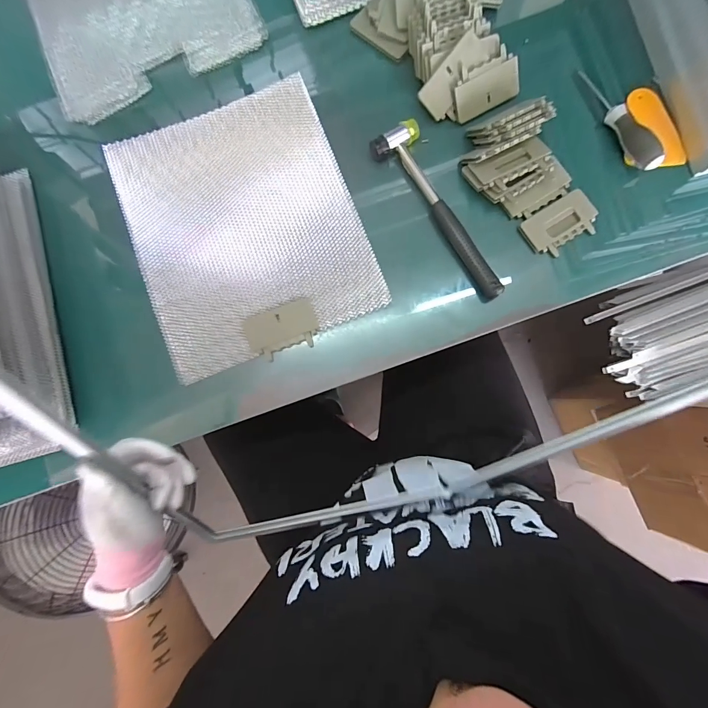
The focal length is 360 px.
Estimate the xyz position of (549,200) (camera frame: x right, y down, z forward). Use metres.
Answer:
(0.239, -0.188, 0.438)

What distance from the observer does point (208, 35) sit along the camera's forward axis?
18.60 inches

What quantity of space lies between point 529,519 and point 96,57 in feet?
2.34

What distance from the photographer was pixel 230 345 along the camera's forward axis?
0.44 metres

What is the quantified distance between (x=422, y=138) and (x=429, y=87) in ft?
0.17

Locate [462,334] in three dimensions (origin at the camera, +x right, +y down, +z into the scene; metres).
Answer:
(0.132, -0.024, 0.440)

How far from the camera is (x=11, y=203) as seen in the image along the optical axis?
43.7 centimetres

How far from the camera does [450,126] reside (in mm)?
461

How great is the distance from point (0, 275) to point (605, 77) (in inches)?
32.91

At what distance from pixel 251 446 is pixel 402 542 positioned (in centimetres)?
47.0

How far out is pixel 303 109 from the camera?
465 mm

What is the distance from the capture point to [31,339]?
404mm

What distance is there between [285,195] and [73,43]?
343 millimetres

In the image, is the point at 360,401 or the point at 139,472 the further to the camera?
the point at 360,401

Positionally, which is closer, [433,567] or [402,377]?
[433,567]

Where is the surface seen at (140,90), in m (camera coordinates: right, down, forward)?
(-0.284, -0.351, 0.477)

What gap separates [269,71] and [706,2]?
948 millimetres

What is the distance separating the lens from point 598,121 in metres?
0.46

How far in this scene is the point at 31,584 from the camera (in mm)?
742

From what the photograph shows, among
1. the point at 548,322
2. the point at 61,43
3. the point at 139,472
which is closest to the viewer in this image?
the point at 139,472

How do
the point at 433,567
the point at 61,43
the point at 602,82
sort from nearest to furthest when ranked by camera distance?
the point at 433,567 → the point at 61,43 → the point at 602,82

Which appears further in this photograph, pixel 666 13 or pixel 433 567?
pixel 666 13

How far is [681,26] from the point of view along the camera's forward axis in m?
0.41
